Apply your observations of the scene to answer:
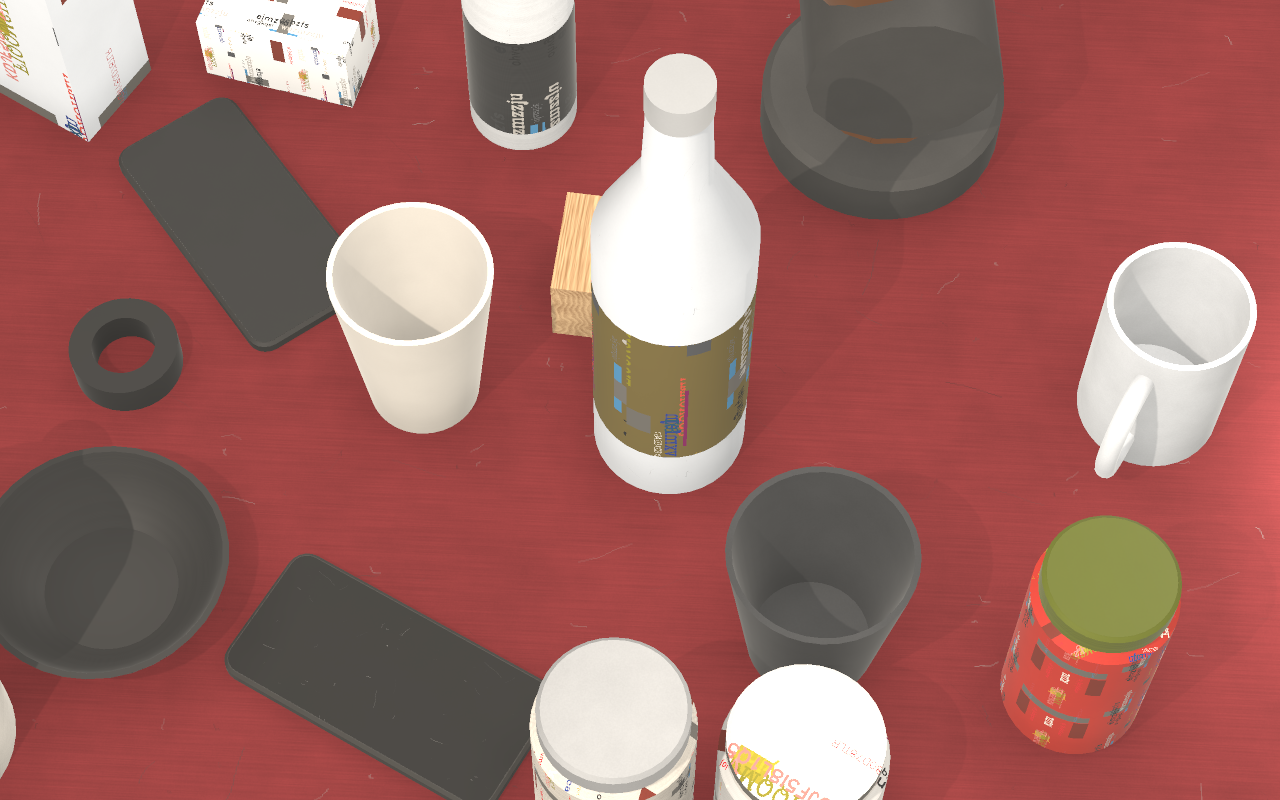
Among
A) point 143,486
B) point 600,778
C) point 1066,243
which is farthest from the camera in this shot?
point 1066,243

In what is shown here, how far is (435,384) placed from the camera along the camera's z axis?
132.5 centimetres

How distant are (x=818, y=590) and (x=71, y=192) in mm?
451

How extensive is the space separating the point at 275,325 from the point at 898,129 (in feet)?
1.090

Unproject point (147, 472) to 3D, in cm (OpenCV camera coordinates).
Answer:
(-24.1, 3.5, 134.0)

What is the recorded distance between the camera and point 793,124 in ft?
4.689

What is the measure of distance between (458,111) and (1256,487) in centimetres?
46.4

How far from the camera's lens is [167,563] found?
4.402 feet

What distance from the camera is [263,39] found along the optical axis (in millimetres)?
1439

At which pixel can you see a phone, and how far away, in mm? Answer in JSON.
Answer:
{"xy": [237, 220], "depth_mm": 1431}

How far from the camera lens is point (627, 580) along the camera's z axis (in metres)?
1.343

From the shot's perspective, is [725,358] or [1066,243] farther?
[1066,243]

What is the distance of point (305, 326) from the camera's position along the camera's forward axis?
4.602 feet

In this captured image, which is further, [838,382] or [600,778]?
[838,382]

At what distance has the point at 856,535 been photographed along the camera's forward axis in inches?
51.02

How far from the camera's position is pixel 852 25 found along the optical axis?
131.8 cm

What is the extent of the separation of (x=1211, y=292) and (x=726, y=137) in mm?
279

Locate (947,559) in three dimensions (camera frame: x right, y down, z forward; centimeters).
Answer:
(15.1, 7.9, 135.0)
